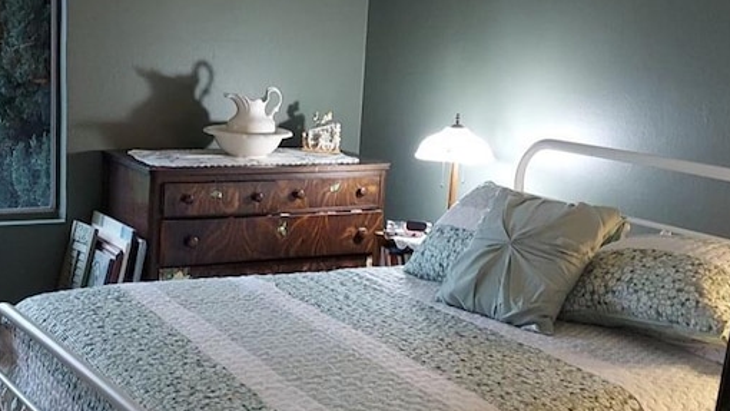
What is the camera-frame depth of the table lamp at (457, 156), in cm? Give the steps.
Edge pixels: (419, 143), (457, 200)
Physical size across the view ≈ 25.6 cm
Size in the image = sqrt((457 - 419)^2 + (200 - 143)^2) = 69 px
Focal length ≈ 1160 px
Distance = focal length * physical size / size in the image = 1160 * 25.6 / 69 = 430.4 cm
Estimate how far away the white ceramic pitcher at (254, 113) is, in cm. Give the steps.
Edge pixels: (226, 98), (282, 98)
Physical size across the view ≈ 22.5 cm
Size in the image = 282 - 226 = 56 px
Distance = focal length * physical size / size in the image = 1160 * 22.5 / 56 = 466.1 cm
